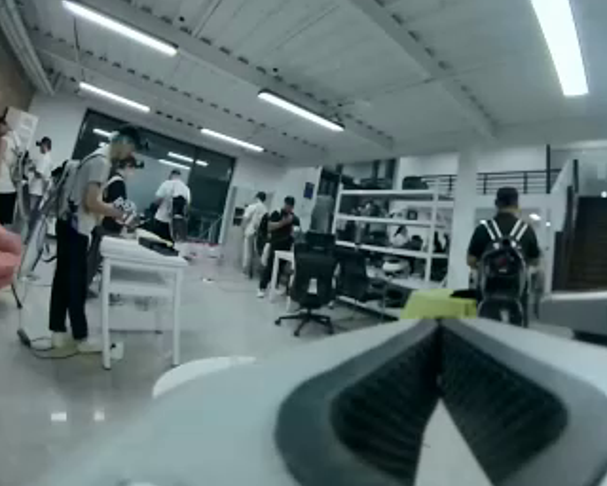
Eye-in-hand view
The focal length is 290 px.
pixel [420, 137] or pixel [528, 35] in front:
Pixel [528, 35].
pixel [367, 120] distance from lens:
4.4 m.
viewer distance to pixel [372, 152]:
5.0 m.
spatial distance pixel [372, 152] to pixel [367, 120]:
0.7 m.
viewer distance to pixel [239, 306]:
4.4 m.
